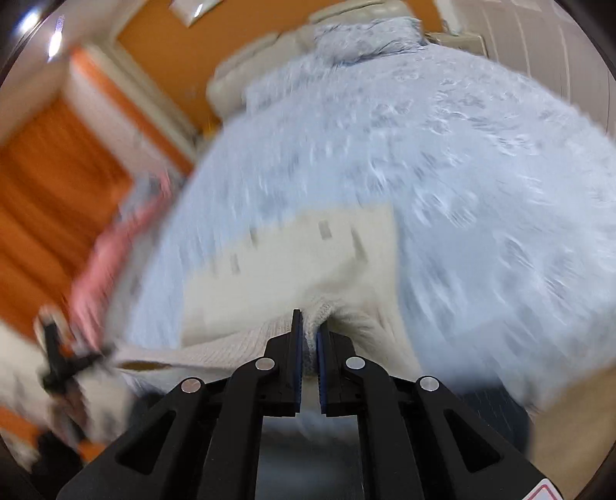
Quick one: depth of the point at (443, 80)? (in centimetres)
59.0 cm
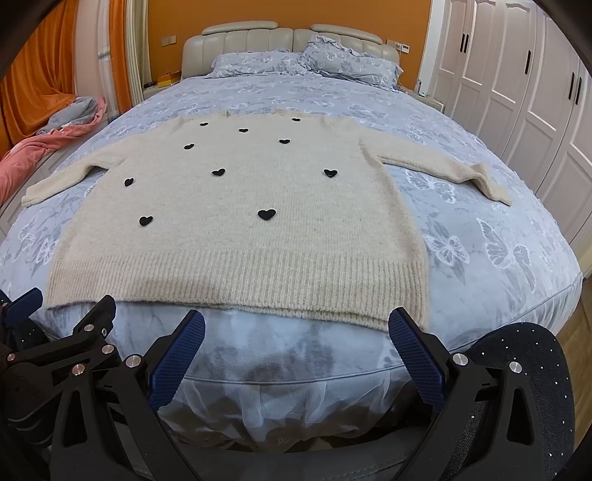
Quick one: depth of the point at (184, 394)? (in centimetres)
14.5 cm
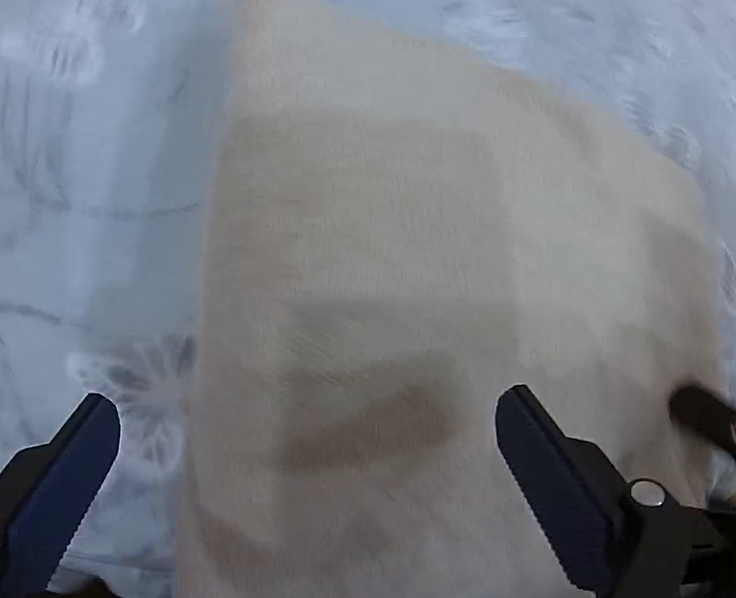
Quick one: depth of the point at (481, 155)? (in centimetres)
17.4 cm
